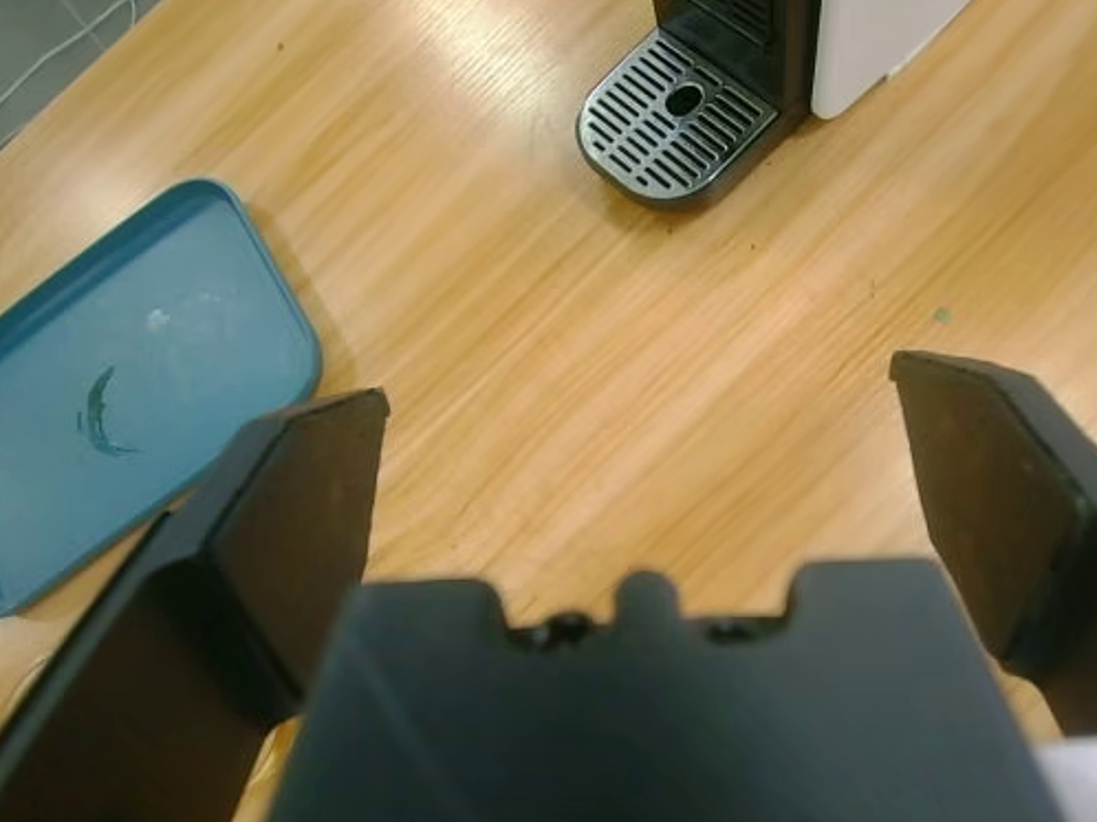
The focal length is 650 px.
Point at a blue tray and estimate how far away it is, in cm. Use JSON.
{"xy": [102, 393], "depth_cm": 36.3}
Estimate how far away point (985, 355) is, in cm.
28.9
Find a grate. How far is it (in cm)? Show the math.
Pixel: (664, 124)
Endpoints: (613, 180), (717, 68)
Span in pixels = sqrt((717 - 613)^2 + (180 - 68)^2) = 153 px
Physical span ≈ 7.5 cm
Depth = focal length * physical span / span in pixels = 650 * 7.5 / 153 = 31.9 cm
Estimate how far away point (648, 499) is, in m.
0.299
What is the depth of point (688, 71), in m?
0.321
